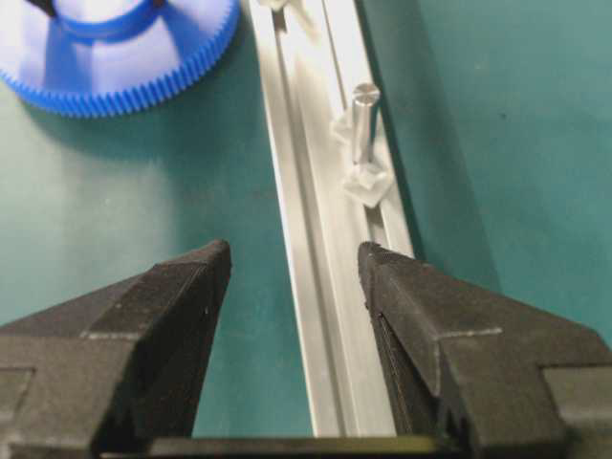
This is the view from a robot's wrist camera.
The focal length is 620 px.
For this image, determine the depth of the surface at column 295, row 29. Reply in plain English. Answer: The distance between the lens and the surface at column 295, row 29 is 0.358 m.
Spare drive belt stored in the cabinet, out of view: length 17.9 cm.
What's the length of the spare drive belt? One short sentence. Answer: The spare drive belt is 17.9 cm long.
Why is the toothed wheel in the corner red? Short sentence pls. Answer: The toothed wheel isn't red, it's blue.
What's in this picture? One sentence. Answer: Two dark gripper fingers reach over a green surface with a long pale metal rail that has a small upright metal pin on it, and a blue toothed wheel sits at the top left.
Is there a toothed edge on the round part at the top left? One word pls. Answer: Yes
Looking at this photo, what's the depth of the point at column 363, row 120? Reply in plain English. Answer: The range from the camera to the point at column 363, row 120 is 0.276 m.
